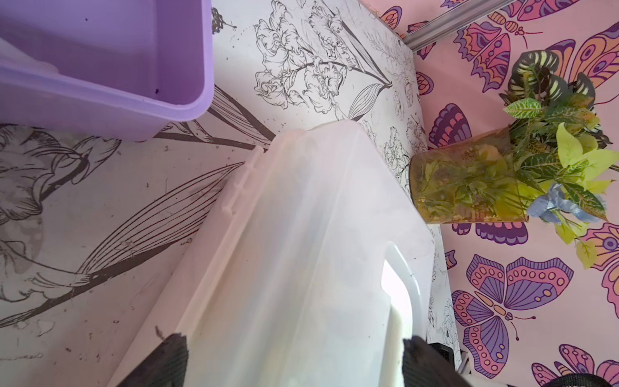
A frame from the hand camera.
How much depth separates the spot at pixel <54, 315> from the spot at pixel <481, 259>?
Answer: My estimate is 0.483 metres.
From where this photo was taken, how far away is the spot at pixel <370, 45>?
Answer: The camera is 0.501 metres from the spot at pixel <370, 45>.
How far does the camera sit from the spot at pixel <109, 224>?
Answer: It's 0.165 metres away.
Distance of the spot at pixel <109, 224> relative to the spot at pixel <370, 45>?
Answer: approx 0.493 metres
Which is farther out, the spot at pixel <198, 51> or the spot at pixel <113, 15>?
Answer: The more distant is the spot at pixel <113, 15>.
